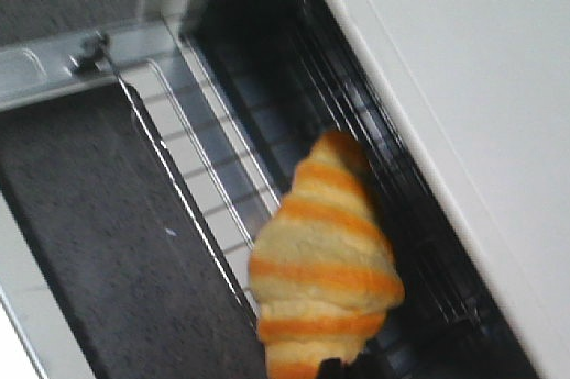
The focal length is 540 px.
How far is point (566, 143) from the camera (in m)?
0.237
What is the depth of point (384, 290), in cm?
26.3
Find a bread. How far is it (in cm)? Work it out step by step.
Location: (325, 280)
Edge pixels: (251, 288), (390, 251)
Size in the image = √((390 − 251)² + (288 − 251)²) = 144 px
Physical size ≈ 7.2 cm
Distance = focal length × physical size / size in the image = 540 × 7.2 / 144 = 27.0 cm
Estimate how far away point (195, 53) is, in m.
0.345
